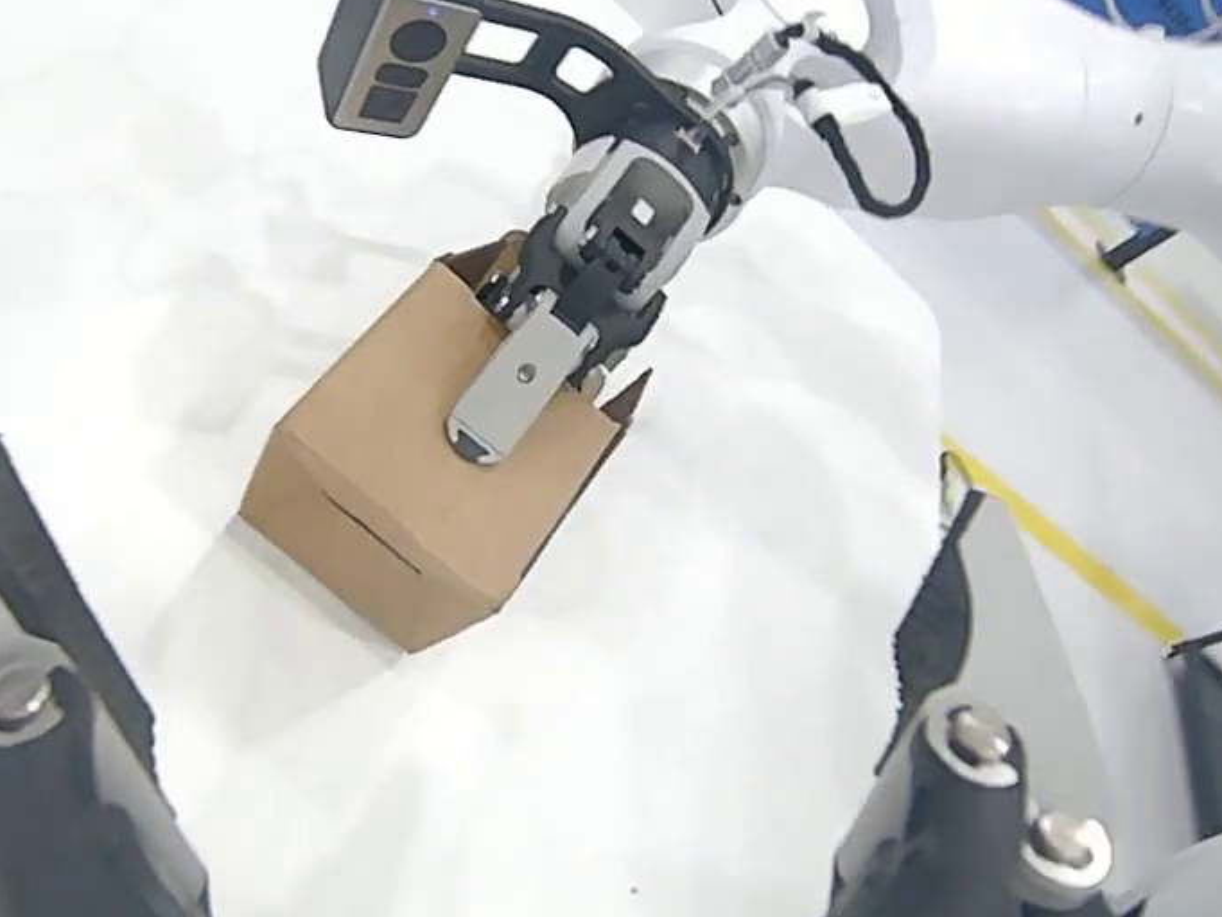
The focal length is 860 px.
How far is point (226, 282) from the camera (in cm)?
34.1
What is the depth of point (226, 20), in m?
0.410
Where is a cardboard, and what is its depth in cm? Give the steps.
Location: (359, 487)
Endpoints: (349, 348), (552, 533)
Apparent span = sqrt((552 - 349)**2 + (533 - 348)**2) = 275 px
Physical span ~ 8.4 cm
Depth = focal length * physical span / apparent span = 860 * 8.4 / 275 = 26.3 cm
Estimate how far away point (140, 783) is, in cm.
8.6
